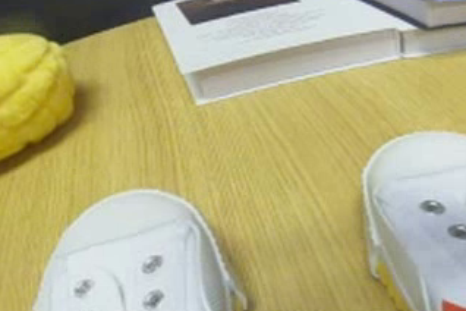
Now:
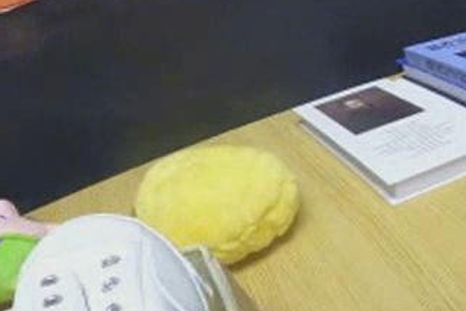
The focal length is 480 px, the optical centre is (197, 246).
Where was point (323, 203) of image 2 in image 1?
[116, 105]
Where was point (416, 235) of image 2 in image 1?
[200, 149]
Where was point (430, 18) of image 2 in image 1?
out of view
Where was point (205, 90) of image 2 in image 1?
out of view
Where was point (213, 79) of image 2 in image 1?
out of view
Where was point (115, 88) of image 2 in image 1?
out of view
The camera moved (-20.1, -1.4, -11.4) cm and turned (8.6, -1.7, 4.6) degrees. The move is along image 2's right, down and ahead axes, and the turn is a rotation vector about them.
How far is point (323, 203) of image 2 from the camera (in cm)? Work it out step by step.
Match in image 1: (116, 105)
Lens distortion: too large to triangulate
Estimated depth ~ 51.9 cm
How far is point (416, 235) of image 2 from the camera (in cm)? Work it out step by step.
Match in image 1: (200, 149)
Lens distortion: too large to triangulate
Estimated depth ~ 42.5 cm
